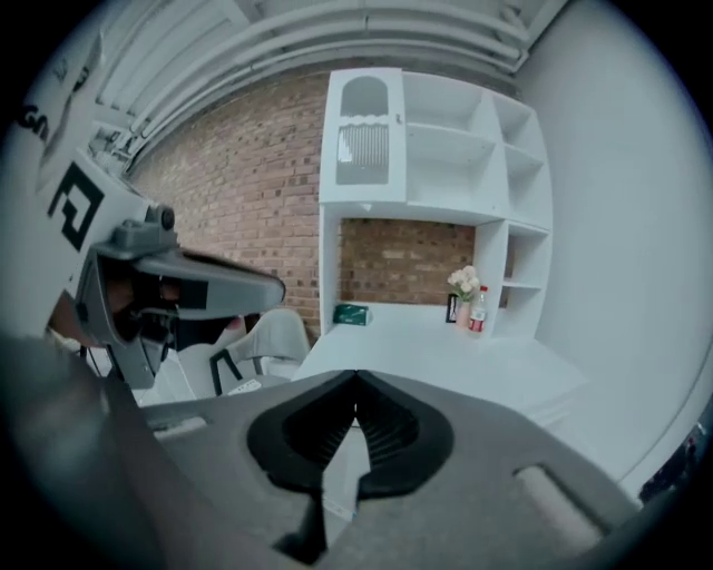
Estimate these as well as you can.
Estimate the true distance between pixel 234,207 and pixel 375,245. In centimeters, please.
95.6 centimeters

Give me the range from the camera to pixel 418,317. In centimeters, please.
84.5 centimeters

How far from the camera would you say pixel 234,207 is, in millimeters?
901 millimeters

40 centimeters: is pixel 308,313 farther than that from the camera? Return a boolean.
true

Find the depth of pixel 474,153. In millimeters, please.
552 millimeters

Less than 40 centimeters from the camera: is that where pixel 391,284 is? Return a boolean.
false

